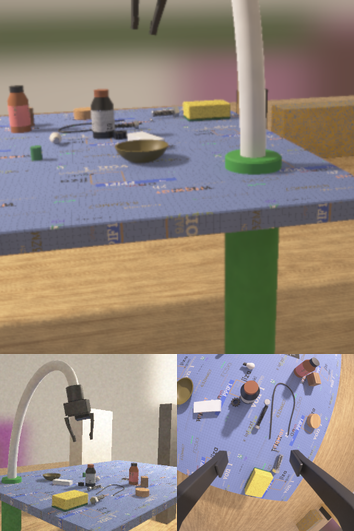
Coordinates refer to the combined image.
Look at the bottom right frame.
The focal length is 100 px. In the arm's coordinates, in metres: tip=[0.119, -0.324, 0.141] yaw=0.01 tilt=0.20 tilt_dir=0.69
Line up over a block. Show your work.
Block: at (207, 406)
Spot straight below the gripper: (247, 430)
Offset right in the image ≈ -0.119 m
Offset up in the image ≈ 0.080 m
Image right, in the arm's axes = (cos(yaw), sin(yaw)) = (cos(0.01), sin(0.01)) = (1.000, 0.010)
Image up, in the arm's axes = (-sin(yaw), cos(yaw)) = (-0.010, 1.000)
Move = offset right × image right + offset up × image up = -0.119 × (1.000, 0.010) + 0.080 × (-0.010, 1.000) = (-0.120, 0.079) m
Goal = tip + move = (0.119, -0.324) + (-0.120, 0.079) = (-0.001, -0.245) m
Distance to move = √((-0.120)² + 0.079²) = 0.144 m
Lined up before the move (within 0.02 m)? 0.144 ≥ 0.02, so no
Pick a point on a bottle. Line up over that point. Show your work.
Bottle: at (250, 392)
Spot straight below the gripper: (247, 430)
Offset right in the image ≈ 0.001 m
Offset up in the image ≈ 0.093 m
Image right, in the arm's axes = (cos(yaw), sin(yaw)) = (cos(0.01), sin(0.01)) = (1.000, 0.010)
Image up, in the arm's axes = (-sin(yaw), cos(yaw)) = (-0.010, 1.000)
Move = offset right × image right + offset up × image up = 0.001 × (1.000, 0.010) + 0.093 × (-0.010, 1.000) = (0.000, 0.093) m
Goal = tip + move = (0.119, -0.324) + (0.000, 0.093) = (0.119, -0.231) m
Distance to move = √(0.000² + 0.093²) = 0.093 m
Lined up before the move (within 0.02 m)? 0.093 ≥ 0.02, so no
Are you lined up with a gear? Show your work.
Gear: at (233, 400)
Spot straight below the gripper: (247, 430)
Offset right in the image ≈ -0.040 m
Offset up in the image ≈ 0.092 m
Image right, in the arm's axes = (cos(yaw), sin(yaw)) = (cos(0.01), sin(0.01)) = (1.000, 0.010)
Image up, in the arm's axes = (-sin(yaw), cos(yaw)) = (-0.010, 1.000)
Move = offset right × image right + offset up × image up = -0.040 × (1.000, 0.010) + 0.092 × (-0.010, 1.000) = (-0.041, 0.092) m
Goal = tip + move = (0.119, -0.324) + (-0.041, 0.092) = (0.078, -0.232) m
Distance to move = √((-0.041)² + 0.092²) = 0.101 m
Lined up (within 0.02 m)? 0.101 ≥ 0.02, so no
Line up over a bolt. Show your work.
Bolt: at (261, 417)
Spot straight below the gripper: (247, 430)
Offset right in the image ≈ 0.040 m
Offset up in the image ≈ 0.041 m
Image right, in the arm's axes = (cos(yaw), sin(yaw)) = (cos(0.01), sin(0.01)) = (1.000, 0.010)
Image up, in the arm's axes = (-sin(yaw), cos(yaw)) = (-0.010, 1.000)
Move = offset right × image right + offset up × image up = 0.040 × (1.000, 0.010) + 0.041 × (-0.010, 1.000) = (0.040, 0.041) m
Goal = tip + move = (0.119, -0.324) + (0.040, 0.041) = (0.159, -0.283) m
Distance to move = √(0.040² + 0.041²) = 0.057 m
Lined up before the move (within 0.02 m)? 0.057 ≥ 0.02, so no
